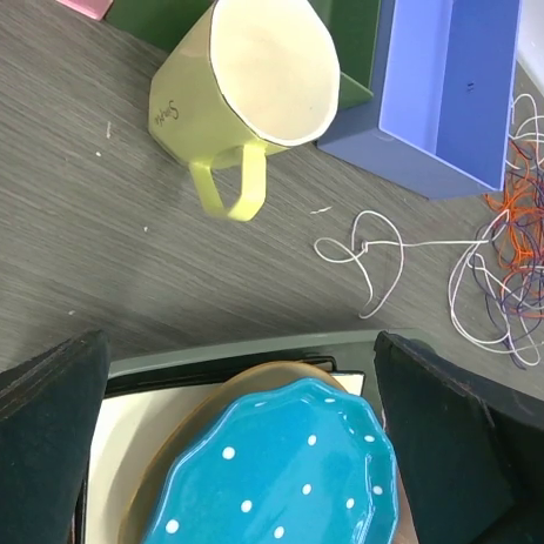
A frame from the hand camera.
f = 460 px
To place the blue bin at pixel (431,132) at the green box at pixel (160,22), which direction across the image would it travel, left or right? -> Left.
Camera-relative depth: does the green box at pixel (160,22) move closer or farther to get to the blue bin at pixel (431,132)? -> Farther.
